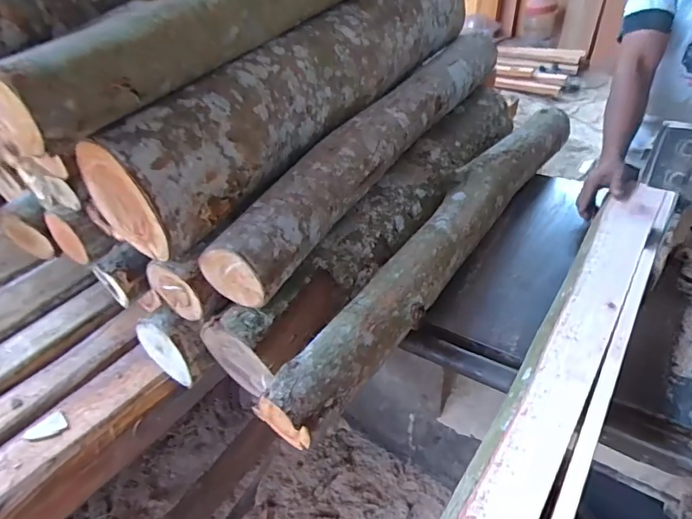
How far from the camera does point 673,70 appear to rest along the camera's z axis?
1.205 meters

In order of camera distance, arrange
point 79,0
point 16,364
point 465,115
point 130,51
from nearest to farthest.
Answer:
point 130,51
point 79,0
point 16,364
point 465,115

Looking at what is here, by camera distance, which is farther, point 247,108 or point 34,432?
point 34,432

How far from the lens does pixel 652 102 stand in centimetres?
124.6

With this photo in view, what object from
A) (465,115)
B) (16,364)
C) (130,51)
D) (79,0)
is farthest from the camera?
(465,115)

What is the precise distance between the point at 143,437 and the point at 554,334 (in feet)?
2.833

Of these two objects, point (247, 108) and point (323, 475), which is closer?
point (247, 108)

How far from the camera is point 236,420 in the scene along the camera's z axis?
134.0 centimetres

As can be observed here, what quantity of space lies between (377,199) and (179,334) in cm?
51.9

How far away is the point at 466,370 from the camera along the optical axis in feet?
3.016

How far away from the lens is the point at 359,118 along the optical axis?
42.32 inches

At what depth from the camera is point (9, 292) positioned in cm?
118.6

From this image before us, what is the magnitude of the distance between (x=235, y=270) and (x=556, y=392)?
21.27 inches

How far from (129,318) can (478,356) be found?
0.809m

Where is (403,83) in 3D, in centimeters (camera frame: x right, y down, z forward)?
(13.9, -42.8, 120.4)

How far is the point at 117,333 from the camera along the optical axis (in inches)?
44.86

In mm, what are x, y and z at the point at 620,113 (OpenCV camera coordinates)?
(652, -346, 1177)

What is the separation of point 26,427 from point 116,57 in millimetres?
789

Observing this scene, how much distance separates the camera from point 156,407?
1041mm

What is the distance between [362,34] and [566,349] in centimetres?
76.9

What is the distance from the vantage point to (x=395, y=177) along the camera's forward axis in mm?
1167

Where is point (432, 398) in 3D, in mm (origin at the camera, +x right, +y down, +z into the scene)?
(213, 346, 1184)

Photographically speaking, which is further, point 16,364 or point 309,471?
point 309,471
